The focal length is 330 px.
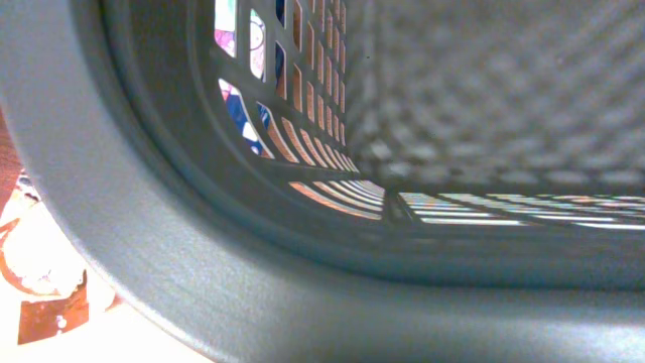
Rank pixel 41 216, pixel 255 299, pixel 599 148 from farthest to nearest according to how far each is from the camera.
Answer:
pixel 41 216, pixel 599 148, pixel 255 299

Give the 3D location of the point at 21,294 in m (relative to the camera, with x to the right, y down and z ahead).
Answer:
(-0.294, 0.110, 0.316)

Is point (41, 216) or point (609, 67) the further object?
point (41, 216)

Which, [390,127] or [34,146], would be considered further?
[390,127]

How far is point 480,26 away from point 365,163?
0.519 feet

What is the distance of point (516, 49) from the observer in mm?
281

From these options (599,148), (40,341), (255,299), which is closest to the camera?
(255,299)

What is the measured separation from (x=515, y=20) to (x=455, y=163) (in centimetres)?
13.6

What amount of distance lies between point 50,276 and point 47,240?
0.128 ft

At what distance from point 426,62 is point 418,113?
4.7 cm

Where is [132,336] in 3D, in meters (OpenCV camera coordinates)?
(-0.204, 0.164, 0.346)

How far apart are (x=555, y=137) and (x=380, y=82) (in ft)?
0.504

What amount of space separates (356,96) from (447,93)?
3.16 inches

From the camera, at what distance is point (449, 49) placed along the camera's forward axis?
0.949ft

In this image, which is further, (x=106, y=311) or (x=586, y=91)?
(x=106, y=311)

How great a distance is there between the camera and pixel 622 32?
0.881 feet

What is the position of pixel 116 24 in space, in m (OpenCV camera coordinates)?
(-0.038, -0.029, 0.059)

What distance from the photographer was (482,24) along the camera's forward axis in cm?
28.7

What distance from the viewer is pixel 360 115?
295 millimetres

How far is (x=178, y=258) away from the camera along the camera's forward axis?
0.046 metres

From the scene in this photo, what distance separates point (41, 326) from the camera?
0.327 metres

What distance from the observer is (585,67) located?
27.1 centimetres

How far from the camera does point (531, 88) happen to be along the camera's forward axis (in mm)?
276
